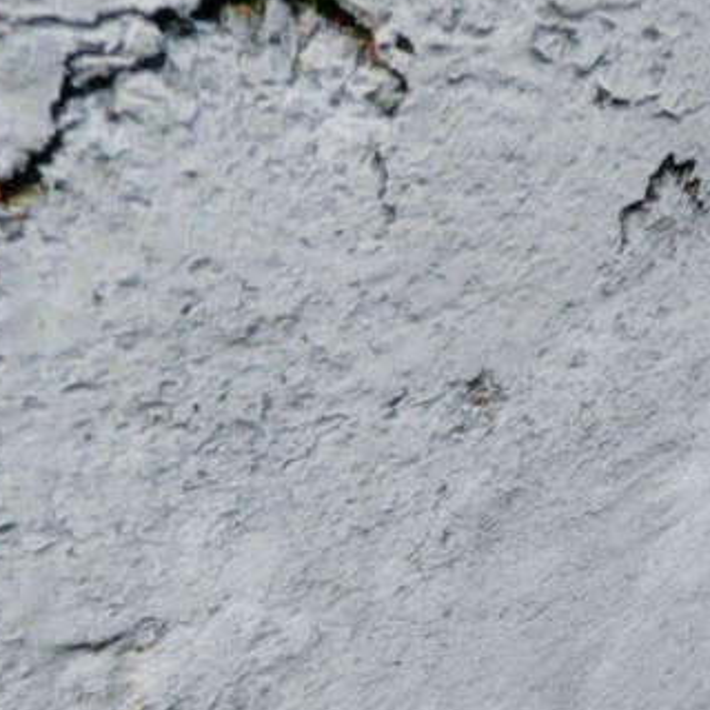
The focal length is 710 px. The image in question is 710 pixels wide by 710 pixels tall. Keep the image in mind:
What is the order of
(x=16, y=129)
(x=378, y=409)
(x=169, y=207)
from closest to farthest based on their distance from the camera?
(x=16, y=129)
(x=169, y=207)
(x=378, y=409)

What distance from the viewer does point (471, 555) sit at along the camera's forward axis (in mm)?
1805

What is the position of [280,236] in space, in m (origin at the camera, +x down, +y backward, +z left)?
(-0.19, -1.15, 0.12)

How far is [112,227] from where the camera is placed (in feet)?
3.29

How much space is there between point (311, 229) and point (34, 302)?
44 centimetres

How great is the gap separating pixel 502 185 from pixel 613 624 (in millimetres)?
1793

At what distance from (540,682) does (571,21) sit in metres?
2.01

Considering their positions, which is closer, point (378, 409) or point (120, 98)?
point (120, 98)

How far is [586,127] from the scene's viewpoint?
1.40 metres

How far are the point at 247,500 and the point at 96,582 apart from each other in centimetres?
30

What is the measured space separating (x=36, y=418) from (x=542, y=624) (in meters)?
1.71

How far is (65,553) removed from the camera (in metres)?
1.18

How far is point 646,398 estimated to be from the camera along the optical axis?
1.93 metres

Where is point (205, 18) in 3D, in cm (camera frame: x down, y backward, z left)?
(-44, -96, 20)

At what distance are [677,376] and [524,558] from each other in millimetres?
658

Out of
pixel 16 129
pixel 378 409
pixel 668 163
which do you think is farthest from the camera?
pixel 668 163

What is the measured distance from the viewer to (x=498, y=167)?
1321mm

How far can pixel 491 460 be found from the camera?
5.51ft

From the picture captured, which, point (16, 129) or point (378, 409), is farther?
point (378, 409)

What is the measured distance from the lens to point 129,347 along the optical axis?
109 centimetres

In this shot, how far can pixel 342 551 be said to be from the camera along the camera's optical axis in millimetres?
1538

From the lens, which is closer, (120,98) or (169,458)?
(120,98)

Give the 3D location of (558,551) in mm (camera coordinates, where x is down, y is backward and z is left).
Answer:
(572, -2026, -587)
